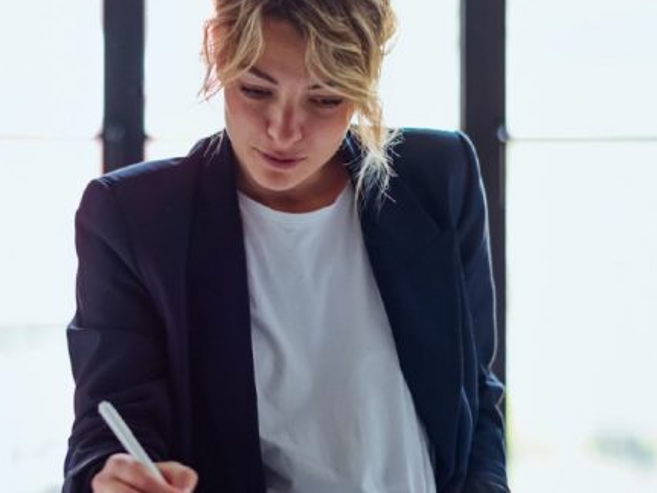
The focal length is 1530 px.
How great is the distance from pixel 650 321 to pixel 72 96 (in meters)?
1.13

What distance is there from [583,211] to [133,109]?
2.76 ft

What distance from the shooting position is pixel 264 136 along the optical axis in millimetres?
1712

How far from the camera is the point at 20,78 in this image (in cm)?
278

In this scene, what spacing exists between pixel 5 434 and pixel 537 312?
3.27 feet

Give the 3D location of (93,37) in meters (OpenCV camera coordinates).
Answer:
(-0.43, -0.38, 2.78)

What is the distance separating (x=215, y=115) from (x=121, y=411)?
124cm

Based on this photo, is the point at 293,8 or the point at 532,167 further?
the point at 532,167

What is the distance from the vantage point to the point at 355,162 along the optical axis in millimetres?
1838

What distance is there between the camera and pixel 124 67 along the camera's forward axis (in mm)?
2758

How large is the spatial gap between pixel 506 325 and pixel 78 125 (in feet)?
2.83

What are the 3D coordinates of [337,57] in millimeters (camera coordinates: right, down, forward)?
(10, -211, 1705)

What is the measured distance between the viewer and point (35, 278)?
2.78 meters

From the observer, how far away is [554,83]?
2798 millimetres

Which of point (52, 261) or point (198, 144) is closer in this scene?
point (198, 144)

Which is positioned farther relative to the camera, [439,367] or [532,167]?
[532,167]

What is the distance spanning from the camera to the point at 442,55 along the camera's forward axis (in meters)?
2.79

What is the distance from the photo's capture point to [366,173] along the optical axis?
71.0 inches

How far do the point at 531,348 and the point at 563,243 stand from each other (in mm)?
201

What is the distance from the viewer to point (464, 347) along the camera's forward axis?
69.9 inches

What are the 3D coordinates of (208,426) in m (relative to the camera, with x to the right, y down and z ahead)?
(-0.13, 0.19, 1.65)
